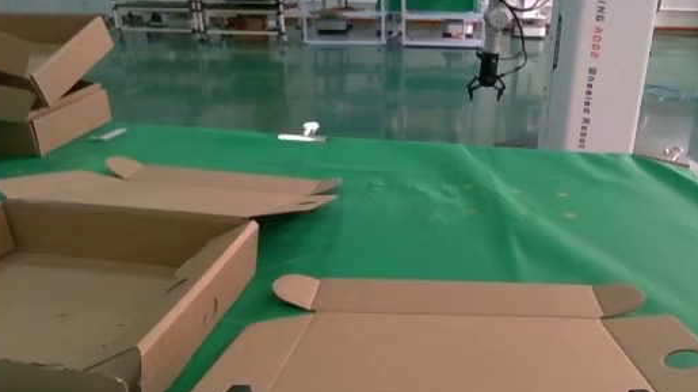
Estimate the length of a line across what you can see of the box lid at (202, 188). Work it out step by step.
Actual size ≈ 30.5 cm
Edge pixels: (32, 175), (330, 199)
Apparent size = √((330 - 32)² + (199 - 175)²) = 299 px
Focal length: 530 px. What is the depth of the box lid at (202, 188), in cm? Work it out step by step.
Depth = focal length · actual size / apparent size = 530 · 30.5 / 299 = 54.1 cm
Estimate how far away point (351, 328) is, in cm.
37.7
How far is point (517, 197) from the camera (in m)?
0.62
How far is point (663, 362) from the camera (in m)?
0.34
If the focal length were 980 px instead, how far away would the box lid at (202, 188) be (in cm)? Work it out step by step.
Depth = focal length · actual size / apparent size = 980 · 30.5 / 299 = 100.0 cm
